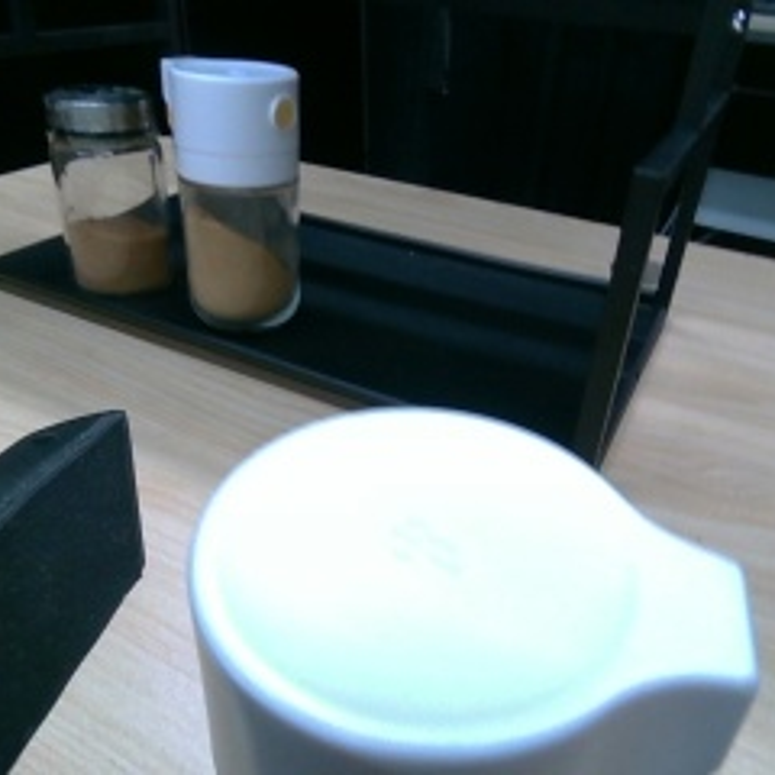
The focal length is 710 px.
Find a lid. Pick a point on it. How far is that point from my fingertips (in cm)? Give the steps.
Where the fingertips would meet: pixel (464, 429), depth ~ 11.2 cm
Lid: pixel (453, 595), depth ~ 7.5 cm
Forward = object depth - fingertip depth = 7.5 - 11.2 = -3.7 cm
Right of the fingertips ~ -0.4 cm
Down from the fingertips ~ 1.6 cm
Distance = sqrt(forward**2 + right**2 + down**2) = sqrt((-3.7)**2 + (-0.4)**2 + 1.6**2) = 4.1 cm
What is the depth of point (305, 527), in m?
0.082
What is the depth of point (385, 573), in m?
0.077
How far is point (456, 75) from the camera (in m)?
1.891
